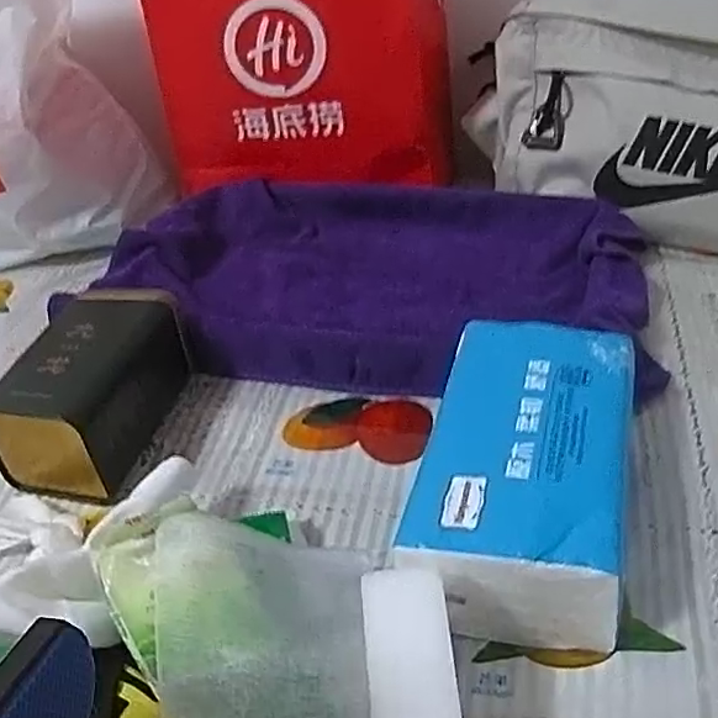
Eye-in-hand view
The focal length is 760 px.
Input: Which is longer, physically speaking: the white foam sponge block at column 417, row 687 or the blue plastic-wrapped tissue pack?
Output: The blue plastic-wrapped tissue pack
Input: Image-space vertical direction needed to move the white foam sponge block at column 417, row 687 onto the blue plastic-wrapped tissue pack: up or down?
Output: Up
